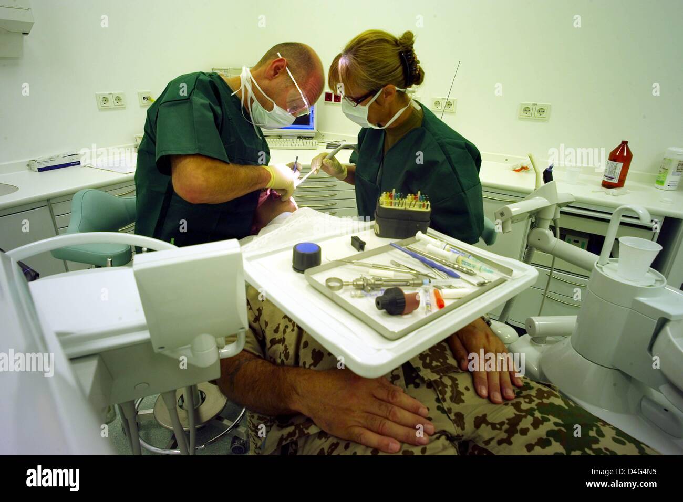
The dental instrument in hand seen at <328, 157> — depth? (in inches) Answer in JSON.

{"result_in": 43.7}

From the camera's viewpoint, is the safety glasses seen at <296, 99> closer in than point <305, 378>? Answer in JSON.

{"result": false}

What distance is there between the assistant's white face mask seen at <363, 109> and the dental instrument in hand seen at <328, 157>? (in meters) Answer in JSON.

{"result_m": 0.173}

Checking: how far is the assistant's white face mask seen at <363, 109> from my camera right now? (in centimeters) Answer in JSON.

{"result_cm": 98.2}

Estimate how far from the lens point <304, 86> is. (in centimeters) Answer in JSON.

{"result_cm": 101.2}

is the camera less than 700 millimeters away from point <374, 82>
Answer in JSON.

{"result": false}

